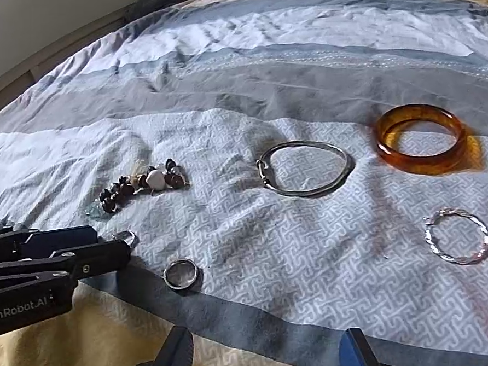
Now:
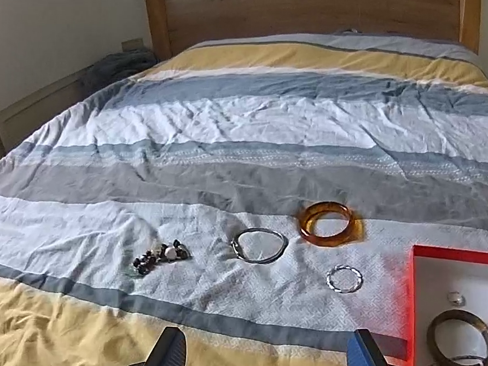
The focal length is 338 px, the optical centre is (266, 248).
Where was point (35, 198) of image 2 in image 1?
[34, 129]
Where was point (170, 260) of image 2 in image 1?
[156, 190]
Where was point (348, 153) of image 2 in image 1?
[438, 58]
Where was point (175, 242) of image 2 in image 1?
[169, 163]
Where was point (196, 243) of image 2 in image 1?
[199, 164]
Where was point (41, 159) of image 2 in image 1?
[56, 90]
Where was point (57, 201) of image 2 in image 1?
[53, 128]
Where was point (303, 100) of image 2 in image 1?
[372, 10]
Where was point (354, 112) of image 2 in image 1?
[437, 23]
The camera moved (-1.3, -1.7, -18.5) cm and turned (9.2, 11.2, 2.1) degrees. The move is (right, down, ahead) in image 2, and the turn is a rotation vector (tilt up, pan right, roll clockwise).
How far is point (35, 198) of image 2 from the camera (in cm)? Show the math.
In image 1: (34, 129)
Lens distortion: too large to triangulate
Depth by eye ≈ 58.8 cm
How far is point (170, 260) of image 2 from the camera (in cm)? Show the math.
In image 1: (156, 190)
Lens distortion: too large to triangulate
Depth by eye ≈ 41.9 cm
